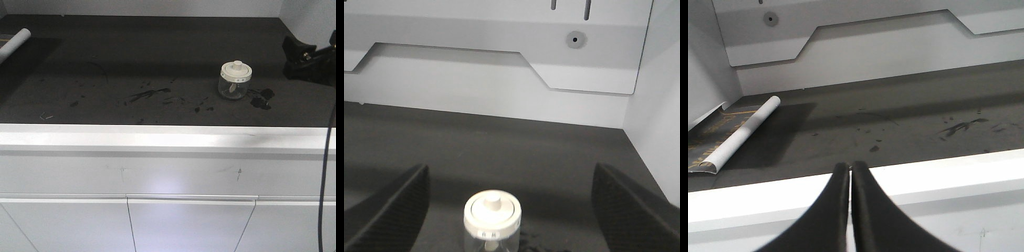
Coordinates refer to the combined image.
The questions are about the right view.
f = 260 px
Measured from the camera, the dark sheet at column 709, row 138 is 67.3 cm away.
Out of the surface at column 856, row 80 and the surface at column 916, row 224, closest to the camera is the surface at column 916, row 224.
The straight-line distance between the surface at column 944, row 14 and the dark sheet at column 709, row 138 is 93.2 cm.
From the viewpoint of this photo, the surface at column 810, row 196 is 37.0 cm away.
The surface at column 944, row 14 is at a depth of 102.0 cm.
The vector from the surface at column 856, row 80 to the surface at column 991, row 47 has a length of 57.8 cm.
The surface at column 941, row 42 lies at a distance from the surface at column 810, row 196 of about 91.7 cm.
